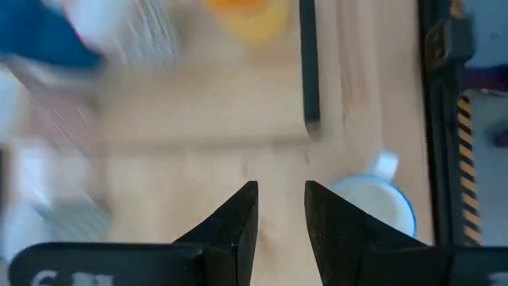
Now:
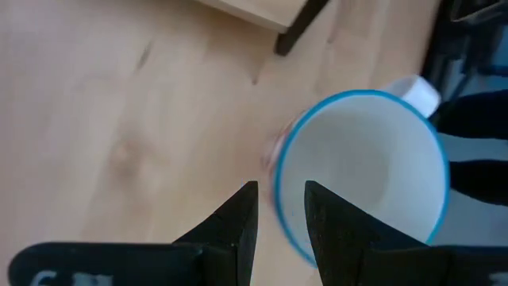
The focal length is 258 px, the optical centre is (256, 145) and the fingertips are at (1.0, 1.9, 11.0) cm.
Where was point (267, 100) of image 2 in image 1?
[319, 170]
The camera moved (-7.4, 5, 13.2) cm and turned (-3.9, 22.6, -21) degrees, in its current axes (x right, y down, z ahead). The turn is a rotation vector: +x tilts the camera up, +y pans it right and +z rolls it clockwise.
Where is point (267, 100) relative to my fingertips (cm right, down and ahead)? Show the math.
In image 1: (319, 170)
Lens distortion: small
Without the rotation = (319, 170) rotated by (3.9, -22.6, 21) degrees = (208, 154)
Disparity in x = 208 - 267 = -59 px
Pixels from centre = 208 - 256 = -48 px
Depth = (focal length * move right - pixels from centre * move ahead) / disparity = (258 * (-7.4) - (-48) * 13.2) / (-59) = (-1909.2 - (-633.6)) / (-59) = -1275.6 / (-59) = 21.6 cm
Right of the camera = (x - centre x) * depth / focal length = (267 - 256) * 21.6 / 258 = 0.9 cm
Down from the camera = (y - centre y) * depth / focal length = (100 - 145) * 21.6 / 258 = -3.8 cm
Offset = (right, down, depth) - fingertips = (0.9, -3.8, 21.6) - (1.0, 1.9, 11.0) = (-0.1, -5.7, 10.6) cm
Would the fingertips close on that exact spot? no
